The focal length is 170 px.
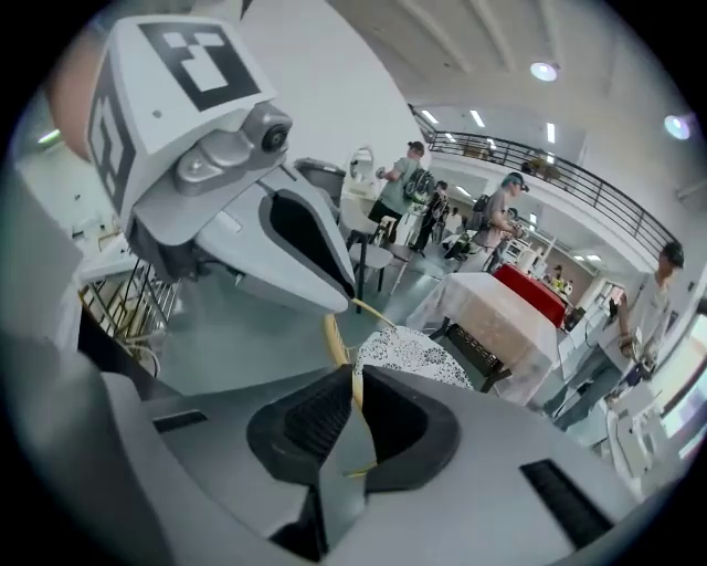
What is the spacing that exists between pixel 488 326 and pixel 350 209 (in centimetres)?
117.9

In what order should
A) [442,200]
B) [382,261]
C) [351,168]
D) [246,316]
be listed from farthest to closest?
[442,200], [351,168], [382,261], [246,316]

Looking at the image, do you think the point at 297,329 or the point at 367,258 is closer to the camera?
the point at 297,329

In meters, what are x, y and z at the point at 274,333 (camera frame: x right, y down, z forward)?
(-0.531, 0.320, 0.991)

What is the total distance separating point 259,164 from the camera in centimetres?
9.1

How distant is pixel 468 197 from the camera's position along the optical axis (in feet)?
12.279

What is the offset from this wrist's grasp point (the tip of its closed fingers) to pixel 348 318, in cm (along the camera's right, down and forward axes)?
(-5.7, 22.3, 117.8)

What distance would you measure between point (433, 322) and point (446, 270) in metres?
2.411

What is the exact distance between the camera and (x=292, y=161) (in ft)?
5.416

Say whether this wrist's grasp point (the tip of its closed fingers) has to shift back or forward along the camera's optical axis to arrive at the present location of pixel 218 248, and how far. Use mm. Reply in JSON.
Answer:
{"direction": "back", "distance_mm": 33}

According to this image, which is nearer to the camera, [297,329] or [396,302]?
[297,329]

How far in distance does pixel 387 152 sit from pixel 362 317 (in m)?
2.729

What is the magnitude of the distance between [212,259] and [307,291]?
0.061m

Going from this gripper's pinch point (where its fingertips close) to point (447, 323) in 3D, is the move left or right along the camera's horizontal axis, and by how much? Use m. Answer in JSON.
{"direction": "right", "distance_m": 0.542}

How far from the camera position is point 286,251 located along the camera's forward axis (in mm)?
102

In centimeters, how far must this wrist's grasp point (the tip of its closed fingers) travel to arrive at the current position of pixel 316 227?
10.3

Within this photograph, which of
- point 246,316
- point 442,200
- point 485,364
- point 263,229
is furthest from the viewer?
point 442,200

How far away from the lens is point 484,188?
10.989 feet

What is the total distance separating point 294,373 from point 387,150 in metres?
3.230

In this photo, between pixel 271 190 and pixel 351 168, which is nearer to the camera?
pixel 271 190

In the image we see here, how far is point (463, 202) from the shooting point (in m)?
3.882

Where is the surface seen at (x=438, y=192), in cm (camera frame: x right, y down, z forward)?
(154.6, -173.0, 276.6)

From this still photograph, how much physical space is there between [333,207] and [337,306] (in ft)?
5.528

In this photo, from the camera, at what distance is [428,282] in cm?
224.4

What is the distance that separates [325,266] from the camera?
0.137m

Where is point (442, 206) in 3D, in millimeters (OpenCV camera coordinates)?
(1605, -1455, 2766)

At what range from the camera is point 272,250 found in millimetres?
97
